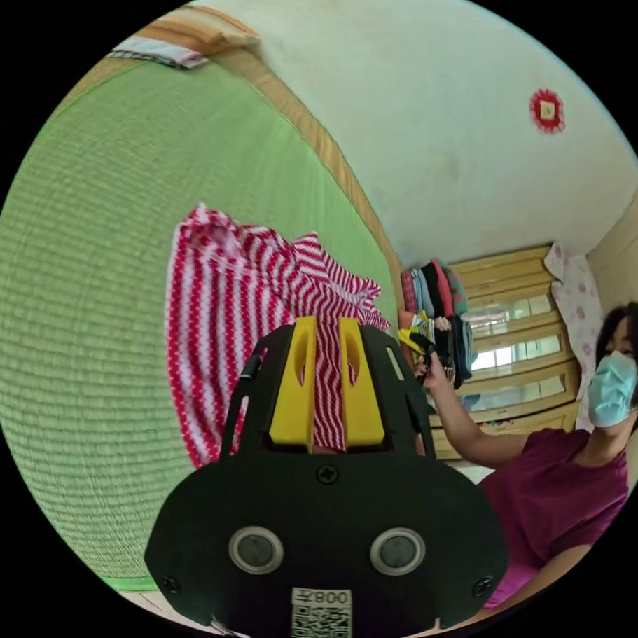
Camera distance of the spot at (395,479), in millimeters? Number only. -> 42
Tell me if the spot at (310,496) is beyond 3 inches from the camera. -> No
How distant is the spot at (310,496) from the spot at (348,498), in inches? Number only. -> 0.4
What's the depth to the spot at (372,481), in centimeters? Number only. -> 4.2
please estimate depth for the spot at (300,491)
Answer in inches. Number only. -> 1.6
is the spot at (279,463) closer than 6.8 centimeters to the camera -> Yes
